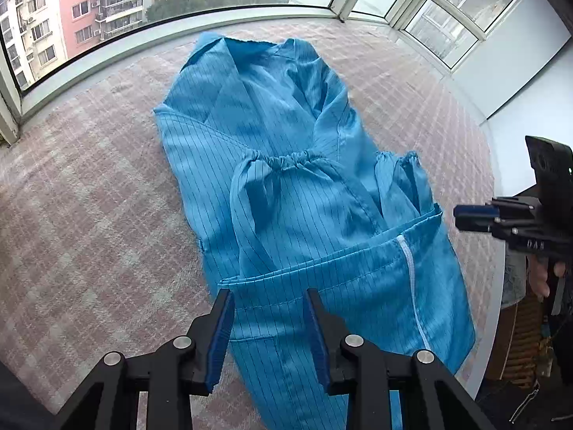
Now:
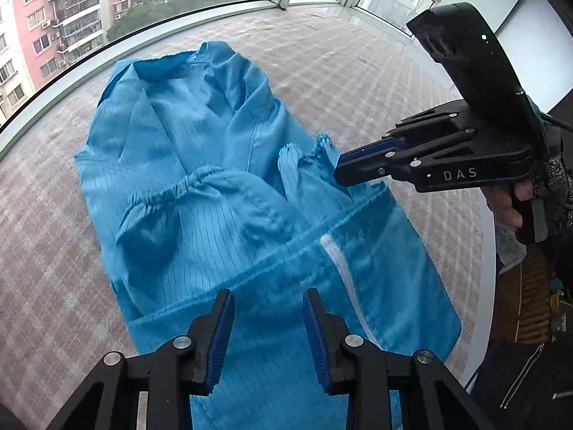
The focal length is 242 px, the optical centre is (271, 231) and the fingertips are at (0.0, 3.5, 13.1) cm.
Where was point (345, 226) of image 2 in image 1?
[412, 233]
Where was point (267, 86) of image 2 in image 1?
[346, 94]
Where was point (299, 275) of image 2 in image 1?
[386, 260]
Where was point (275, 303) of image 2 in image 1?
[370, 279]
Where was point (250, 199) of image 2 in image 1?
[350, 190]
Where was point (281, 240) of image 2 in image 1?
[369, 230]
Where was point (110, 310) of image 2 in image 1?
[179, 274]
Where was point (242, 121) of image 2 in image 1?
[328, 120]
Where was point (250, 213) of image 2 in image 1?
[351, 201]
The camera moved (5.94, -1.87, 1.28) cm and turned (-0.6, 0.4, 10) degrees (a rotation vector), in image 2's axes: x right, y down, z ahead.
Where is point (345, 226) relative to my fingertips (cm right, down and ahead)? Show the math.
In image 1: (412, 233)
Lens distortion: too large to triangulate
Depth by eye ≈ 14.6 cm
Right of the camera ≈ 4.7 cm
Down from the camera ≈ -0.3 cm
Offset = (right, down, depth) - fingertips = (4.7, -0.3, 14.6) - (0.0, 3.5, 13.1) = (4.7, -3.8, 1.5) cm
If I closed now, would that point be between the fingertips? no
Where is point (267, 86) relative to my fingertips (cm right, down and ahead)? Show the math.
In image 1: (346, 94)
Lens distortion: too large to triangulate
Depth by eye ≈ 22.5 cm
Right of the camera ≈ -0.4 cm
Down from the camera ≈ -15.5 cm
Offset = (right, down, depth) - fingertips = (-0.4, -15.5, 22.5) - (0.0, 3.5, 13.1) = (-0.4, -19.0, 9.4) cm
If I closed now, would that point be between the fingertips? no
